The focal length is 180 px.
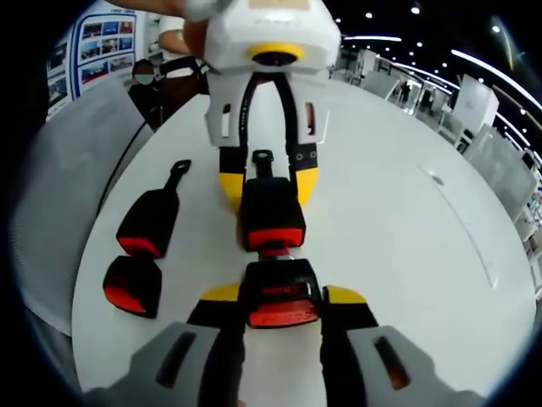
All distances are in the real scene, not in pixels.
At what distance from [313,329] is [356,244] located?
9.0cm

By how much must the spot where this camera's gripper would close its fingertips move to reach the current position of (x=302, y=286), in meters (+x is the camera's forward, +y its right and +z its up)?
(-0.022, 0.012, 0.013)

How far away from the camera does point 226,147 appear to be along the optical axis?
13.4cm

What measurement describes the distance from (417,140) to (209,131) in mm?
604

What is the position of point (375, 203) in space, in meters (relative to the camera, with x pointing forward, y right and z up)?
(0.200, 0.122, 0.005)

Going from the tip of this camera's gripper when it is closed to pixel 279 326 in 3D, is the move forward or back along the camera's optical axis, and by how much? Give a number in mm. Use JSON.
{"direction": "back", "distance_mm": 24}

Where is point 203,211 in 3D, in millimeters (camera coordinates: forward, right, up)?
(176, -77, -4)

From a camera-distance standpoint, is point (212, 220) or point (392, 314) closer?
point (392, 314)

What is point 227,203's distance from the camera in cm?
18.6

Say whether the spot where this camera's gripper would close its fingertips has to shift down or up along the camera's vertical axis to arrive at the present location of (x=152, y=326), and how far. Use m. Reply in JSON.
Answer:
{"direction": "down", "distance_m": 0.033}

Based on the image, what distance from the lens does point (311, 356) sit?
0.093 metres

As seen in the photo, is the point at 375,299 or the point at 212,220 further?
the point at 212,220

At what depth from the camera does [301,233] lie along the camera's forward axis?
5.47 inches

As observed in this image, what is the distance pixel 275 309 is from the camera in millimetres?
95

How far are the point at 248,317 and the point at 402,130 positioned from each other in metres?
0.660

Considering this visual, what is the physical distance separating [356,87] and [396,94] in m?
4.799

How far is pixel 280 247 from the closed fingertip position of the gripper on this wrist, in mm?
33

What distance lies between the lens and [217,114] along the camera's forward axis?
0.388 ft

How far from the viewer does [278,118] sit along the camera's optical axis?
36.7 cm

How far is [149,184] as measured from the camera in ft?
0.663

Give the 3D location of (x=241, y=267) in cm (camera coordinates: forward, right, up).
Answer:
(13.9, -2.9, -4.9)

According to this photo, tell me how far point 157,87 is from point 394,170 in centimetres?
130.2

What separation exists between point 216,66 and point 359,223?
0.622ft

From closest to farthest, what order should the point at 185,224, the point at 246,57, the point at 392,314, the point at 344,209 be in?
the point at 246,57
the point at 392,314
the point at 185,224
the point at 344,209

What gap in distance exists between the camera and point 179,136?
0.977 feet

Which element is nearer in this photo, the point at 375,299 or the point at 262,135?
the point at 375,299

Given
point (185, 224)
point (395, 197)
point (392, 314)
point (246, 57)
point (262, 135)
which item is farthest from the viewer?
point (262, 135)
